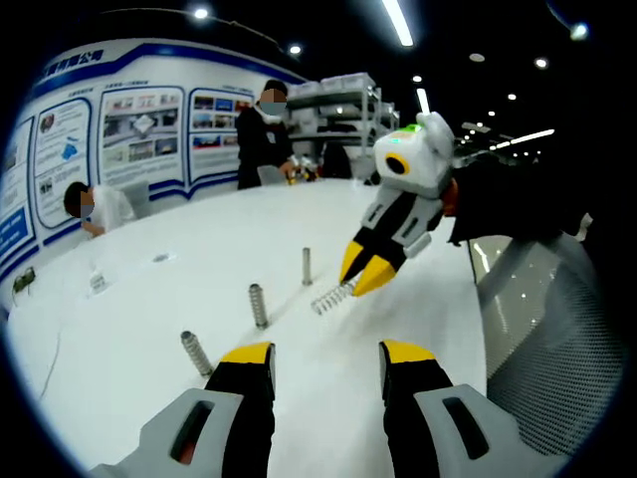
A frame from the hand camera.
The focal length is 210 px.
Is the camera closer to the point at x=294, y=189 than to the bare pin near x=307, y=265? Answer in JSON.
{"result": false}
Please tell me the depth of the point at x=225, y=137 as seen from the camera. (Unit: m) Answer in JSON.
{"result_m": 2.09}
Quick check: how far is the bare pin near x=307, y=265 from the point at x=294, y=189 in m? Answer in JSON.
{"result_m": 0.97}
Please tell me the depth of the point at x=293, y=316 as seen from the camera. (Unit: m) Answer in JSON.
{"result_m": 0.25}
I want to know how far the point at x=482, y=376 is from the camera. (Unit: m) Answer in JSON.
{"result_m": 0.14}
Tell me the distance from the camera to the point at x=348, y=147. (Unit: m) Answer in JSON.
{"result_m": 2.33}
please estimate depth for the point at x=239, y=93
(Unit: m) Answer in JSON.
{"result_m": 2.00}
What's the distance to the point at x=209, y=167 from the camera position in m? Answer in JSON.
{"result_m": 2.04}
